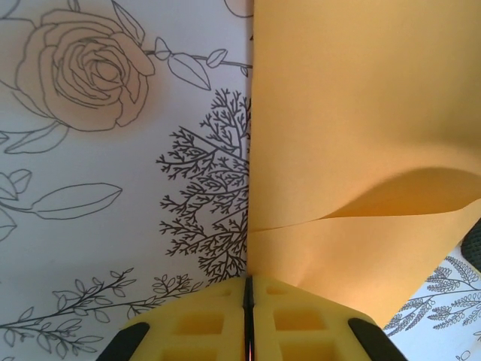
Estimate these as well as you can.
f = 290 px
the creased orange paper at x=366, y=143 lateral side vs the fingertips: right
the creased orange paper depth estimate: 4 inches
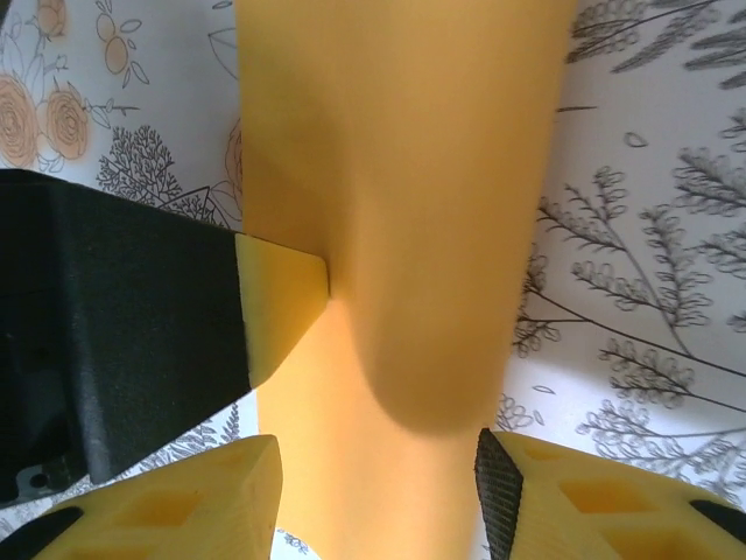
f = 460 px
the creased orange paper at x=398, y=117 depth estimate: 4 inches
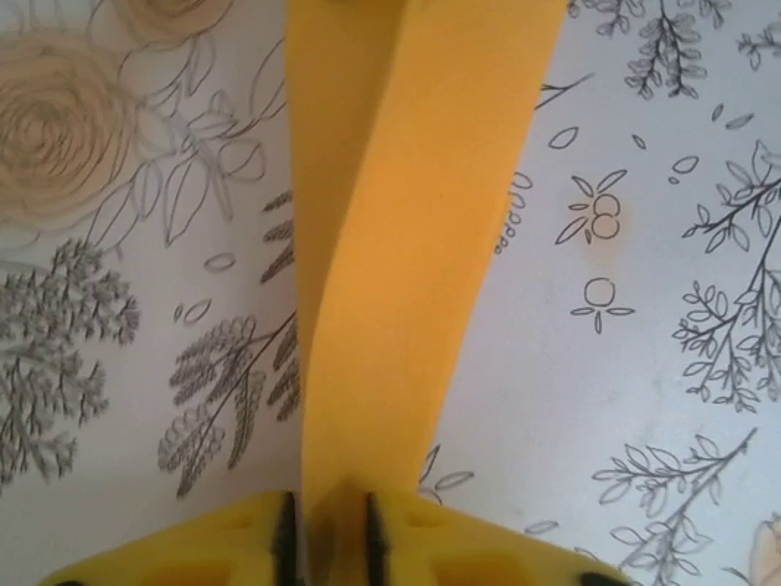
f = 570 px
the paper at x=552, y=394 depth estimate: 4 inches
